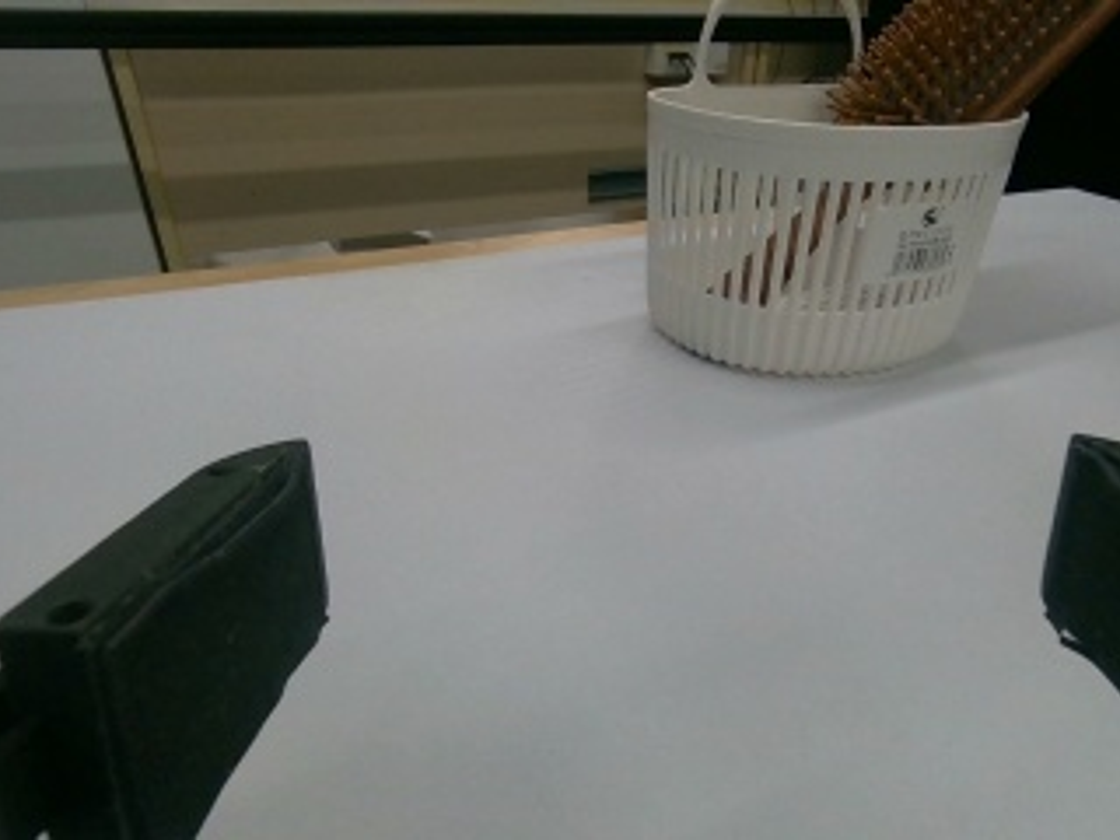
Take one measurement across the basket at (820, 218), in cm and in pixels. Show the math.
True size ≈ 14.6 cm
Opposite edges: (649, 154), (972, 278)
Size in pixels = √((972 − 649)² + (278 − 154)²) = 346 px
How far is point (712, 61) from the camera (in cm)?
151.5
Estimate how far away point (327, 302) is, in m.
0.380
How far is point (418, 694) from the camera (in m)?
0.175
